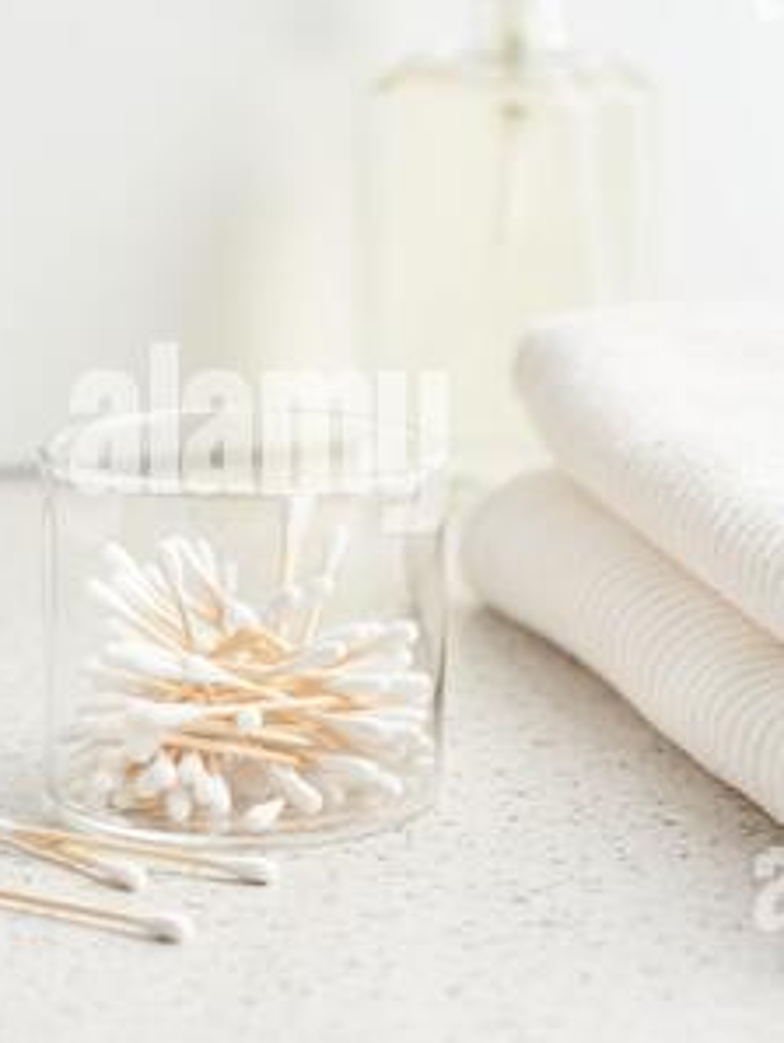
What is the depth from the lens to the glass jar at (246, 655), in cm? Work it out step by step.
Opposite edges: (243, 415), (243, 843)
Actual span across the line of sight ≈ 11.1 cm
Apparent span = 843 - 415 = 428 px
Focal length ≈ 3890 px
Distance from the camera = focal length * actual span / apparent span = 3890 * 11.1 / 428 = 100.9 cm
